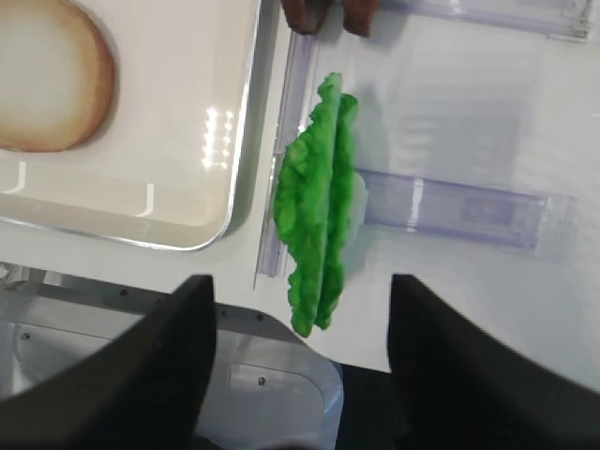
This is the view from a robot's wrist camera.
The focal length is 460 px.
depth of pixel column 297, row 326: 18.8 cm
pixel column 447, row 290 depth from viewpoint: 29.2 cm
can see the lettuce: true
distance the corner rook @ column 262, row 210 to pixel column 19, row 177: not in this picture
